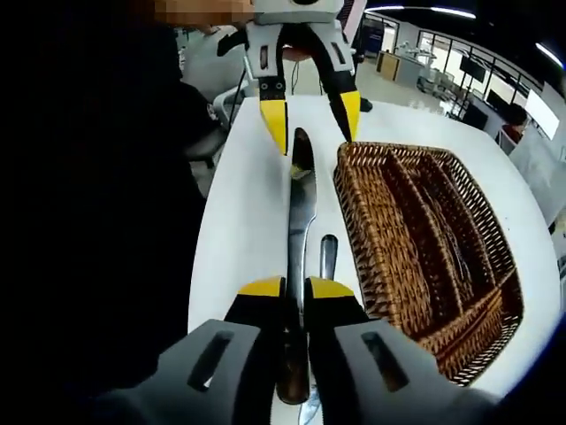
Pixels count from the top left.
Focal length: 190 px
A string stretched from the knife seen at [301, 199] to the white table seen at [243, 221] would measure 114 millimeters.
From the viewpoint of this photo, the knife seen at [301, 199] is 130 millimeters away.
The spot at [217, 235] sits 207 millimeters from the camera.
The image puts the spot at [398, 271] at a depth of 174 millimeters.
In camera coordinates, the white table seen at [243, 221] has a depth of 219 millimeters.
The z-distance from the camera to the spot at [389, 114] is 434 millimeters.
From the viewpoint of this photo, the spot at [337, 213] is 230 millimeters away.
